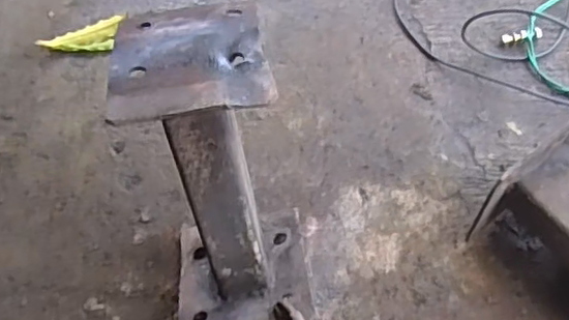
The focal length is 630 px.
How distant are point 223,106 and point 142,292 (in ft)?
0.910

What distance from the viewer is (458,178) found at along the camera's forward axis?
70.4cm

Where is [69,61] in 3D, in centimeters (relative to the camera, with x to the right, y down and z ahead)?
(-27.1, -12.6, 81.0)

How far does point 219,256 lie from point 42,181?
0.890 ft

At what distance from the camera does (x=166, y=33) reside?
0.546 meters

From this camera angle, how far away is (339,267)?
662 millimetres

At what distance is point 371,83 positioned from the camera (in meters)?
0.776

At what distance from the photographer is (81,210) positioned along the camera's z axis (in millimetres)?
708

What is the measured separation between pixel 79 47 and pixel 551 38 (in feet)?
1.996

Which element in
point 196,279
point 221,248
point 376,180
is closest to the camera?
point 221,248

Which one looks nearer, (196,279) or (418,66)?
(196,279)

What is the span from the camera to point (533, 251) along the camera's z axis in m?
0.654

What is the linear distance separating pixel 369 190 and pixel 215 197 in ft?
0.751

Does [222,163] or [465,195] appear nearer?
[222,163]

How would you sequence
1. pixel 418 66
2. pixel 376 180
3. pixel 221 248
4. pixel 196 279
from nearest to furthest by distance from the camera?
pixel 221 248
pixel 196 279
pixel 376 180
pixel 418 66

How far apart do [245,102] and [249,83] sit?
19 millimetres

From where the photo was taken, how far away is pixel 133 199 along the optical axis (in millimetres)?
713

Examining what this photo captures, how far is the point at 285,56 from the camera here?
0.804 metres

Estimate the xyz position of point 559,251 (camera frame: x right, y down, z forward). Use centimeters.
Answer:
(26.2, 8.7, 58.9)

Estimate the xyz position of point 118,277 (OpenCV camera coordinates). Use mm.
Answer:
(-170, 119, 669)

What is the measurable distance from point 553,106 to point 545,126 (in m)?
0.036

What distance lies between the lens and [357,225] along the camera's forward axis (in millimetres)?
682

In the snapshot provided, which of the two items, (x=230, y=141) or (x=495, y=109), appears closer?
(x=230, y=141)
